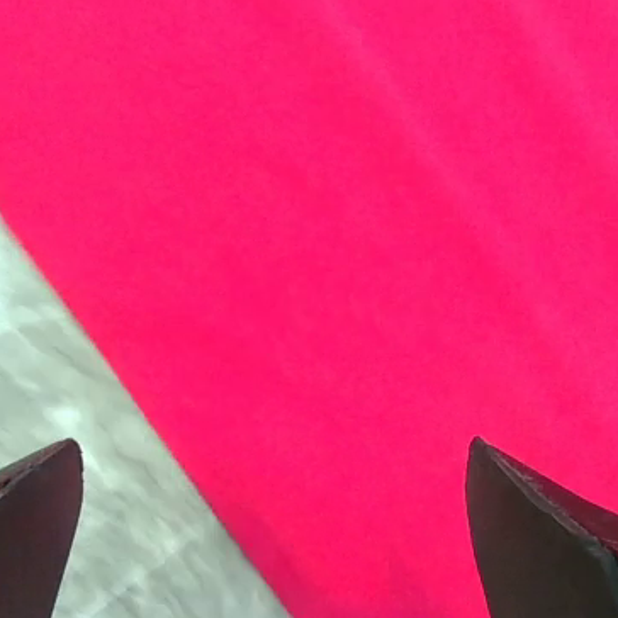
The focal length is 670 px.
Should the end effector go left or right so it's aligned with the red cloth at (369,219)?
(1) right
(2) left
(1)
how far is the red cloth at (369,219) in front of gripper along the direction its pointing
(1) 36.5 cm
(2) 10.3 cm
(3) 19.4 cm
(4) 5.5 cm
(2)
